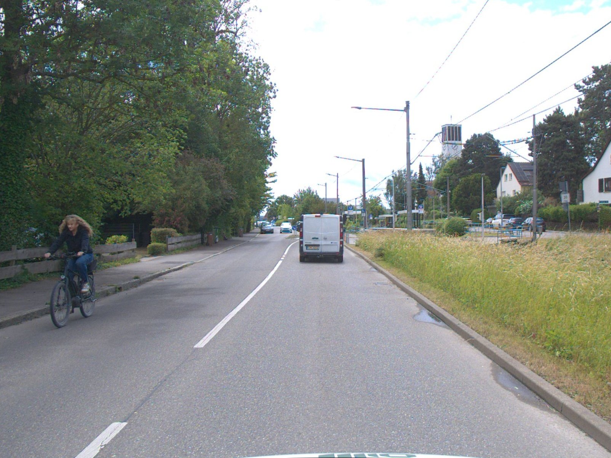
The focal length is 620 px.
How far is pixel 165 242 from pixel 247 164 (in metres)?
17.6

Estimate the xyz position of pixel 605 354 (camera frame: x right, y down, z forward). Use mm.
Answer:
(2959, 1184, 5949)

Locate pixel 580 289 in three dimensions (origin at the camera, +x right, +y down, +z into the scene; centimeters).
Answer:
(398, 84, 876)

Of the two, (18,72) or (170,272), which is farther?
(170,272)

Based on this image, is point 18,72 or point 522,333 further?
point 18,72

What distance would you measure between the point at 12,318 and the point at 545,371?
28.2 ft

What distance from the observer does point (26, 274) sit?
16.0 meters

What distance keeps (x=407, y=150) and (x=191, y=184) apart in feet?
46.2

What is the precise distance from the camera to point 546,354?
684 cm

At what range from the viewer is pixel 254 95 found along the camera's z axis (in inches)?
2057

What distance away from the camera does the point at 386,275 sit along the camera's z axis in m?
18.7

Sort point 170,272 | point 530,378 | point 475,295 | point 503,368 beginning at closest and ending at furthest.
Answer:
point 530,378 → point 503,368 → point 475,295 → point 170,272

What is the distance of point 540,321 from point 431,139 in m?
33.3

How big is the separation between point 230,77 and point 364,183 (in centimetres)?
5850

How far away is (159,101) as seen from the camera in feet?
53.7

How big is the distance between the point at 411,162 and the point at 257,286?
87.8 feet

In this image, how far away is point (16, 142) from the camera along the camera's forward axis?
15.6m

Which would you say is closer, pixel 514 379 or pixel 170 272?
pixel 514 379

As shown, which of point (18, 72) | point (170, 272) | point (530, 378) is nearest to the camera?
point (530, 378)

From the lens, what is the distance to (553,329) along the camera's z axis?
7148 mm

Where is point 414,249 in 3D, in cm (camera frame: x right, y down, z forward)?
(361, 63, 2022)

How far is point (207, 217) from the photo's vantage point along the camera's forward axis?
4170cm

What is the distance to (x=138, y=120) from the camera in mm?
22280
